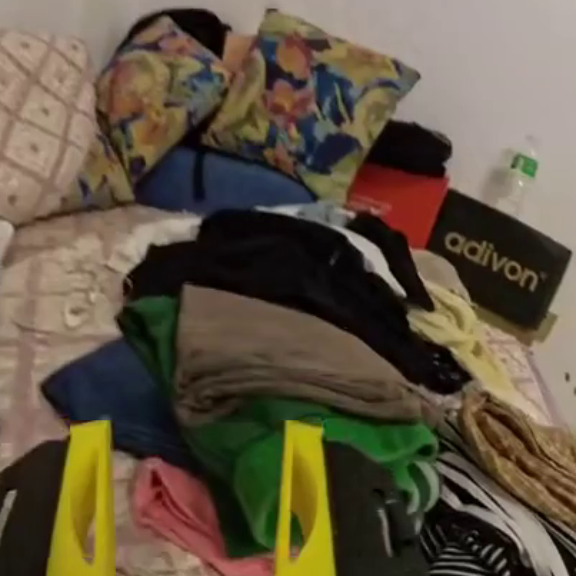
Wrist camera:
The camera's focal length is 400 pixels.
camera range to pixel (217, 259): 62.6 cm
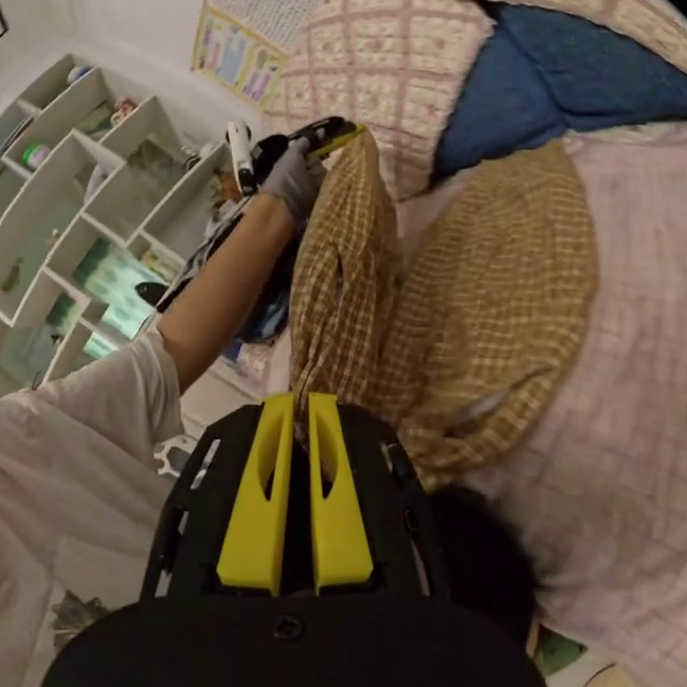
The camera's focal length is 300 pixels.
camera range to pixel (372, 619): 3.8 cm
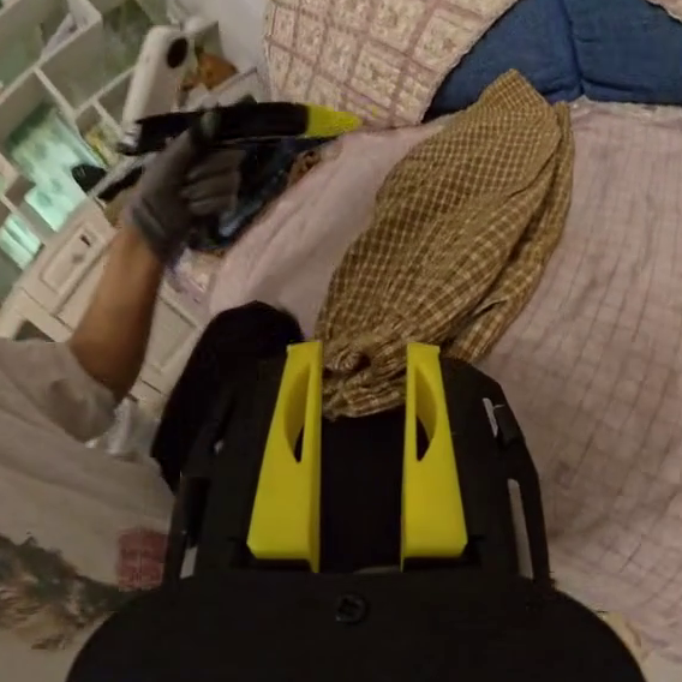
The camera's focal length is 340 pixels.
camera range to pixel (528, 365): 27.2 cm
